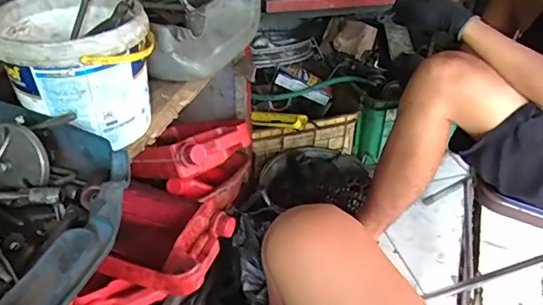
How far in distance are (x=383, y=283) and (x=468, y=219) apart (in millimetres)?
1226

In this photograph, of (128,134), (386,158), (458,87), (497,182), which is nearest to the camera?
(128,134)

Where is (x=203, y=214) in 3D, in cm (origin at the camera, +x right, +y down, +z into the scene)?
(-14.5, 13.2, 103.2)

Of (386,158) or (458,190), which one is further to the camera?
(458,190)

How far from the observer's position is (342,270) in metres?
0.446

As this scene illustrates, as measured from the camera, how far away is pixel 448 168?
1.691 meters

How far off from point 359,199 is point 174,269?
1.943 feet

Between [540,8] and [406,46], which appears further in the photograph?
[406,46]

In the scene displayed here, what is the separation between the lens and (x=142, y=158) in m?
1.144

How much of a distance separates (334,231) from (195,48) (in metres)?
0.494

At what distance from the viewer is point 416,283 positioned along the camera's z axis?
132.2cm

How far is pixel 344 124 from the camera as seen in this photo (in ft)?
5.018

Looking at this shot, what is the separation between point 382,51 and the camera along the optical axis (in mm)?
2026

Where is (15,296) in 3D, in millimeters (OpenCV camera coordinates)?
(-238, 134, 461)

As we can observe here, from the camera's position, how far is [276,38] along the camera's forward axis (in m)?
1.834

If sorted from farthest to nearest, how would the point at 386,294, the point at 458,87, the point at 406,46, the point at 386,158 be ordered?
the point at 406,46
the point at 386,158
the point at 458,87
the point at 386,294

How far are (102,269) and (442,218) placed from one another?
3.386 ft

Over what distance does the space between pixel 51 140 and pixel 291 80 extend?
3.366ft

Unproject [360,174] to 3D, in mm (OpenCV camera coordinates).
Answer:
(277, 68, 1489)

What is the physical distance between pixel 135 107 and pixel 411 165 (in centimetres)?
53.4

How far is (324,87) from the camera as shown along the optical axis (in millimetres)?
1636

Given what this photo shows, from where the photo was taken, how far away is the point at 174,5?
993mm

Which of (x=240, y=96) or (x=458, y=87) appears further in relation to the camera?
(x=240, y=96)
